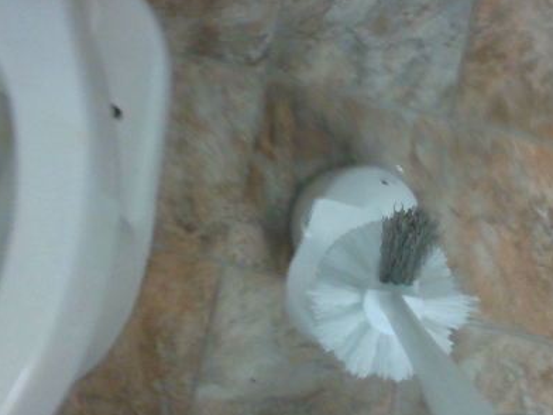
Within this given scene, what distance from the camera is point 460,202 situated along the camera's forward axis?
88.0 cm

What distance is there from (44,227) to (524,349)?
54.7cm

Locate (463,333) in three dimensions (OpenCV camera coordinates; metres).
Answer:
(0.190, 0.129, 0.869)

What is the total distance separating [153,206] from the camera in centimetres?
88.6

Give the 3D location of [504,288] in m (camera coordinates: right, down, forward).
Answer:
(0.234, 0.083, 0.872)

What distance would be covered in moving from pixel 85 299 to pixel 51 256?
0.038m

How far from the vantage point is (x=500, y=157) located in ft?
2.893

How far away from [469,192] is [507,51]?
155 mm

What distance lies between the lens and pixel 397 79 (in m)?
0.892

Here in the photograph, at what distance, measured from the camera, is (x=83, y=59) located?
528mm

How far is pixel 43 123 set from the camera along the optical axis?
51.0cm

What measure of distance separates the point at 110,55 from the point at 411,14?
315mm

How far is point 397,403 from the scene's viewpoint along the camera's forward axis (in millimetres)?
867

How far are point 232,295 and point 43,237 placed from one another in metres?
0.395

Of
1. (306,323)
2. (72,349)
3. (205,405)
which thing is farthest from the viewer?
(205,405)

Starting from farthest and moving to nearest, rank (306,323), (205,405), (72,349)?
(205,405) → (306,323) → (72,349)

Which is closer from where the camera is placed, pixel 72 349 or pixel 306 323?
pixel 72 349

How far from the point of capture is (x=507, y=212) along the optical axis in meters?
0.877

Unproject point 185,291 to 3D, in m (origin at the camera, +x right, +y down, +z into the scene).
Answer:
(-0.093, 0.086, 0.882)

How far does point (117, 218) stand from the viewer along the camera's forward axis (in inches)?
22.09

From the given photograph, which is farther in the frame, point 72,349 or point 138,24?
point 138,24

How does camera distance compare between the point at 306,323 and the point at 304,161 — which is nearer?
the point at 306,323

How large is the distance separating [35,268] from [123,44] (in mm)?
432
